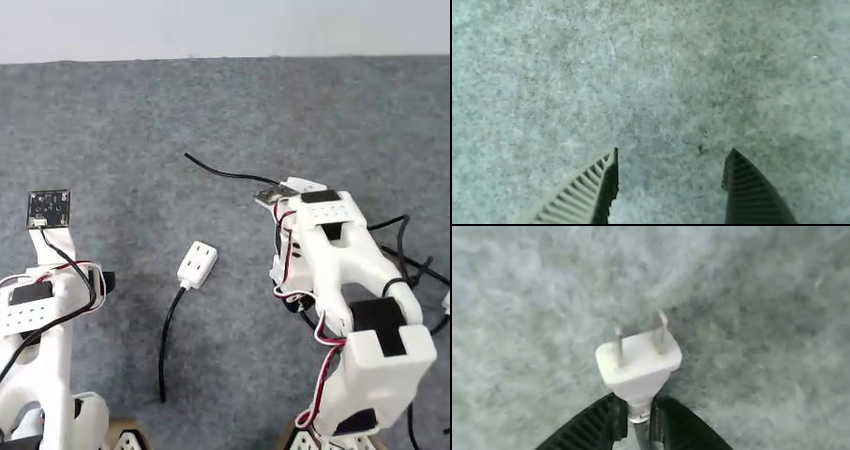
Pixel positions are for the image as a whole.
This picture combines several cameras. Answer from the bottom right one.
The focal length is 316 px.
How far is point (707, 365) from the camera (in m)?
0.104
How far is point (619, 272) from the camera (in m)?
0.086
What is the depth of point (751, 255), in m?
0.080
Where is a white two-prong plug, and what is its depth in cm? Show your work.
Position in the image: (639, 361)
Edge pixels: (607, 386), (681, 352)
Apparent span = √((681 − 607)² + (386 − 352)²) = 81 px
Physical span ≈ 2.4 cm
Depth = focal length × physical span ÷ apparent span = 316 × 2.4 ÷ 81 = 9.4 cm
